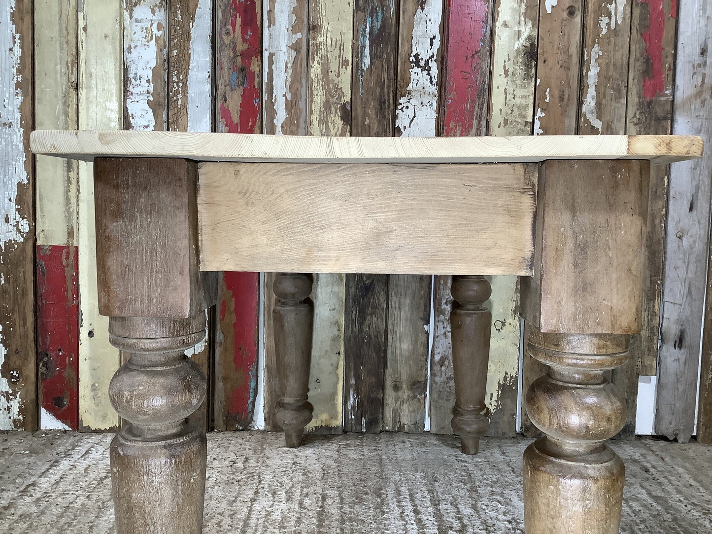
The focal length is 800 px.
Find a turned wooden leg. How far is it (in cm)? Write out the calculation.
Position in the image: (158, 427)
Endpoints: (156, 320), (158, 532)
Size in the image = √((158 - 156)² + (532 - 320)²) = 212 px
Actual size ≈ 26.0 cm
Distance from the camera = focal length · actual size / size in the image = 800 · 26.0 / 212 = 98.1 cm
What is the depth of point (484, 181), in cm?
95.4
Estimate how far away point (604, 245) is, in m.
0.940
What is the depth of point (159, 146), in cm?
91.0
